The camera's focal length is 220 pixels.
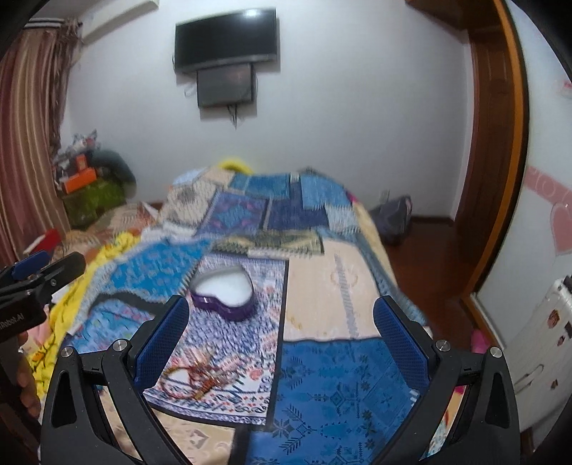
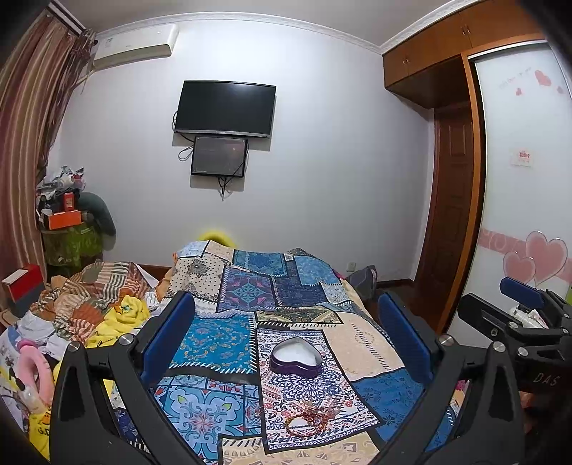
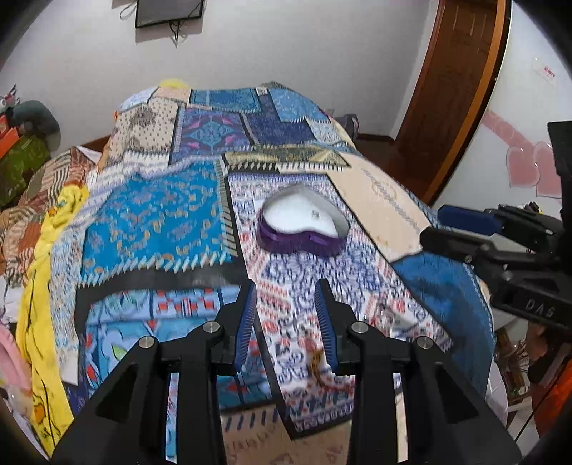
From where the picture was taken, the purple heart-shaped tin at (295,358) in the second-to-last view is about 372 millimeters away.
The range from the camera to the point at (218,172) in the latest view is 334 millimeters.
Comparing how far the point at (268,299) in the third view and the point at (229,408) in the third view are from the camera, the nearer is the point at (229,408) in the third view.
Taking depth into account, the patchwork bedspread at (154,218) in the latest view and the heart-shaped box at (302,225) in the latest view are 184 millimeters apart.
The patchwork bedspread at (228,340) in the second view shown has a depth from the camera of 449 millimeters.
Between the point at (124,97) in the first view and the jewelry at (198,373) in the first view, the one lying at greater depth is the point at (124,97) in the first view.
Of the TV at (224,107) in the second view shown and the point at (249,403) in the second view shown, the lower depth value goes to the point at (249,403) in the second view shown.
